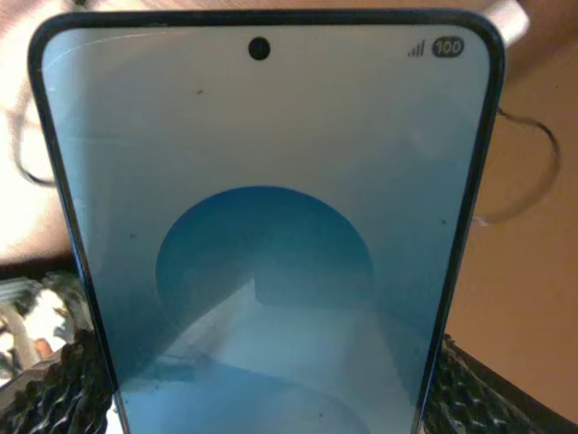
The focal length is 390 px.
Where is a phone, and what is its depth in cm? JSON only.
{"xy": [267, 136], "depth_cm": 6.7}
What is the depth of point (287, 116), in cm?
6.6
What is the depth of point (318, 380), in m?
0.088
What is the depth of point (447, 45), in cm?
6.1
